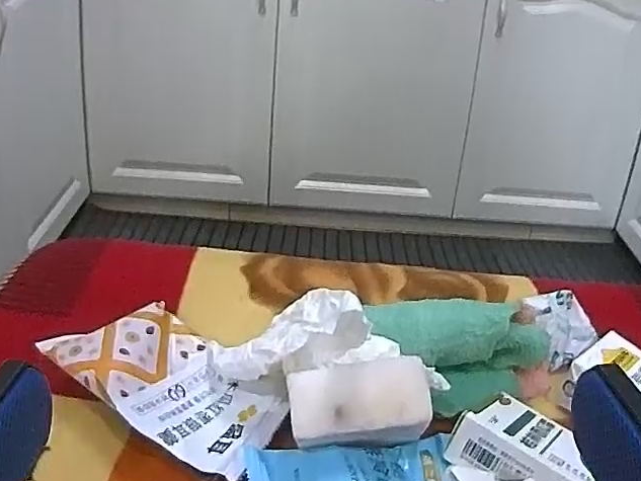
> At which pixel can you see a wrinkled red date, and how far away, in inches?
Not in view
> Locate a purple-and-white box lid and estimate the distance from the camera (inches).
Not found
